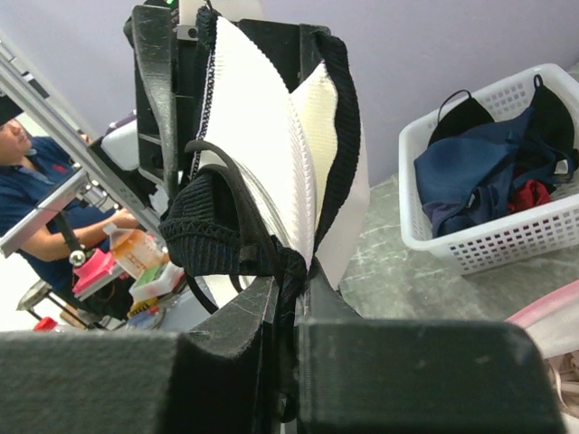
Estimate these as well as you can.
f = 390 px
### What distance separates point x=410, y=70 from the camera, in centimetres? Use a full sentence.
The camera is separated from point x=410, y=70 by 75.2 cm.

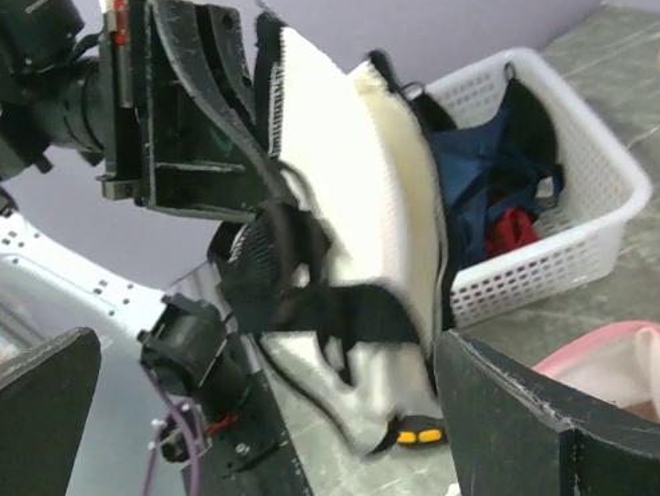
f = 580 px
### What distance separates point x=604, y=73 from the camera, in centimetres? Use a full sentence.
The camera is separated from point x=604, y=73 by 79.1 cm.

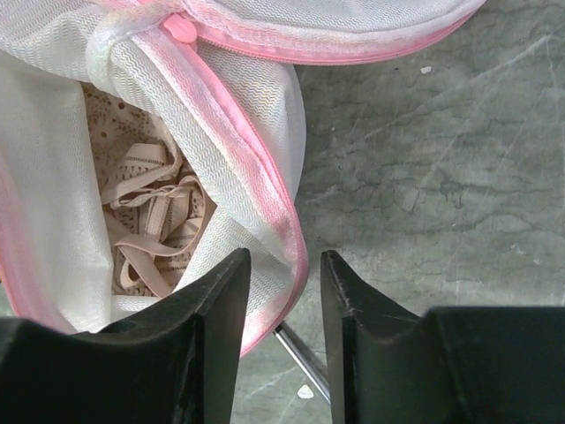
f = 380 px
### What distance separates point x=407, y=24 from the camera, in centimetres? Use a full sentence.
The camera is separated from point x=407, y=24 by 12.5 cm.

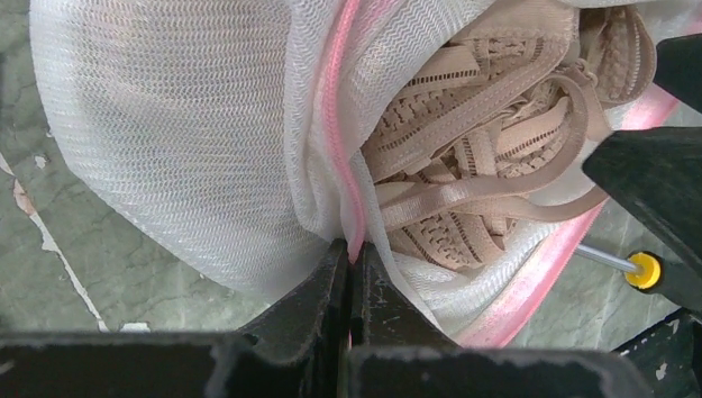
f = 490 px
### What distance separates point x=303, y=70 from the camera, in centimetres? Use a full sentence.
The camera is separated from point x=303, y=70 by 9.8 cm.

